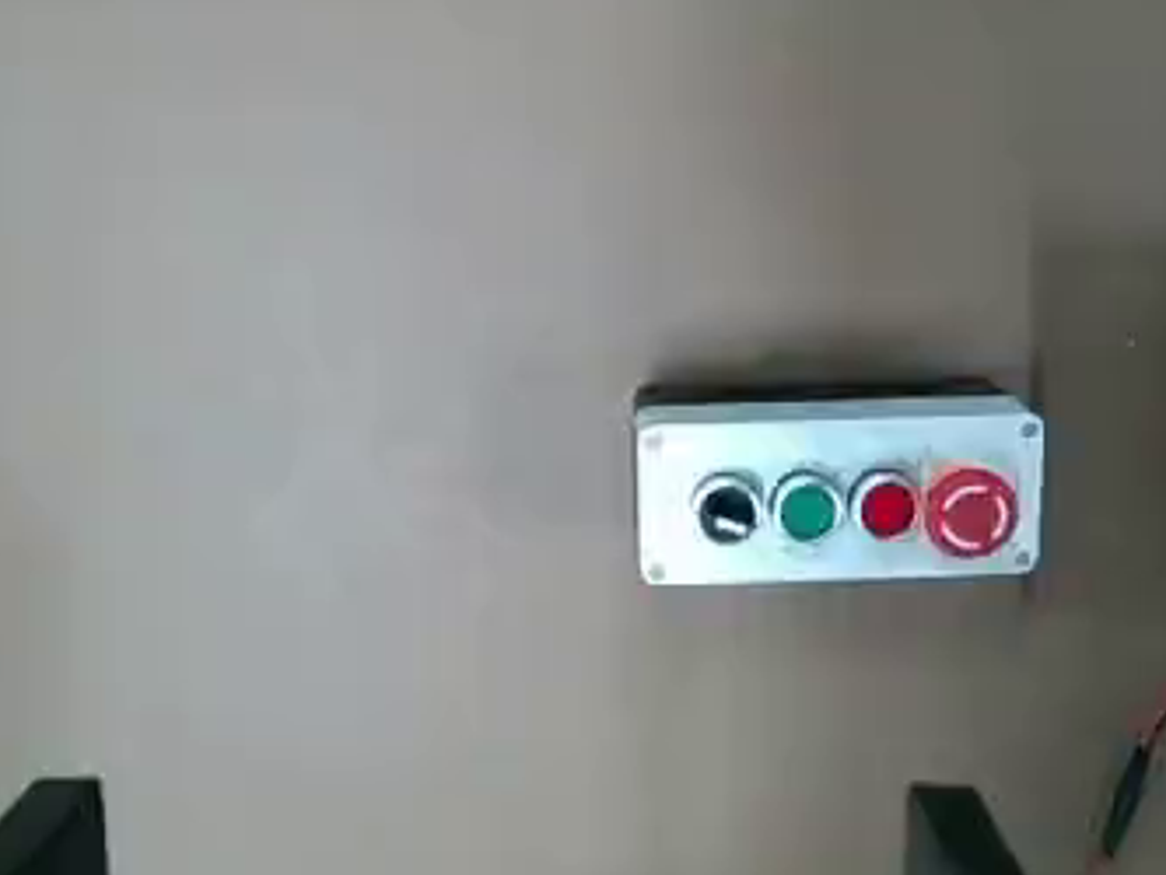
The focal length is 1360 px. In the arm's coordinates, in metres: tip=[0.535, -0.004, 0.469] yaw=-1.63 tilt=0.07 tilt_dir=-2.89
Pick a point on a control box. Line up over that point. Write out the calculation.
Control box: at (912, 484)
Spot straight below the gripper: (563, 276)
Error right in the picture ~ 0.146 m
Error up in the picture ~ -0.079 m
Picture right, in the arm's axes = (cos(yaw), sin(yaw)) = (cos(-1.63), sin(-1.63)) = (-0.059, -0.998)
Picture up, in the arm's axes = (-sin(yaw), cos(yaw)) = (0.998, -0.059)
Move = error right * picture right + error up * picture up = 0.146 * (-0.059, -0.998) + (-0.079) * (0.998, -0.059) = (-0.087, -0.141) m
New position = tip + move = (0.535, -0.004) + (-0.087, -0.141) = (0.448, -0.145) m
Distance to move = sqrt((-0.087)**2 + (-0.141)**2) = 0.166 m
Already lined up (within 0.02 m)? 0.166 >= 0.02, so no
